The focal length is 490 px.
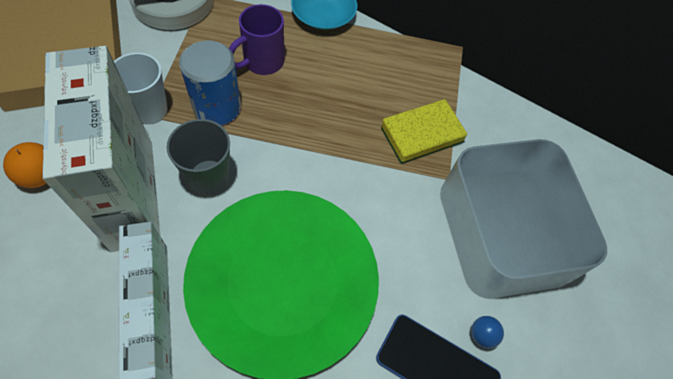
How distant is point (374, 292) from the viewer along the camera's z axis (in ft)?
2.082

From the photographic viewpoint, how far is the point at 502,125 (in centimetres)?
79.8

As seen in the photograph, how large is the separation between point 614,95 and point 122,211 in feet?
3.521

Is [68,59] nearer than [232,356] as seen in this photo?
Yes

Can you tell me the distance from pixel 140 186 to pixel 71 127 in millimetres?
119

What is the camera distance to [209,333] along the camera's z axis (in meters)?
0.597

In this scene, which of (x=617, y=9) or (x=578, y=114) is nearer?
(x=617, y=9)

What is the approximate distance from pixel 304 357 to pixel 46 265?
0.355 meters

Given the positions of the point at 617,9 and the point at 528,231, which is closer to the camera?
the point at 528,231

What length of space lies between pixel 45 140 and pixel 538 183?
0.649 m

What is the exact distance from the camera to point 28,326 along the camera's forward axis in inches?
23.62

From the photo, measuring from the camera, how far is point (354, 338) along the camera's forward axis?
606 millimetres

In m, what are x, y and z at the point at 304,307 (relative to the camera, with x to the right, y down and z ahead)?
(-0.041, 0.152, 0.633)

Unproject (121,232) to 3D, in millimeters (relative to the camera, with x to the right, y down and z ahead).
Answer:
(-252, 51, 576)

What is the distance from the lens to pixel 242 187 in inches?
27.96

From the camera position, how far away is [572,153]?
0.784 meters

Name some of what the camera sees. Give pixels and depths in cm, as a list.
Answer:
- box [97,144]: 49.3 cm
- bowl [324,12]: 87.7 cm
- cup [200,153]: 70.5 cm

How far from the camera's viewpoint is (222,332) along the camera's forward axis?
60.2 cm
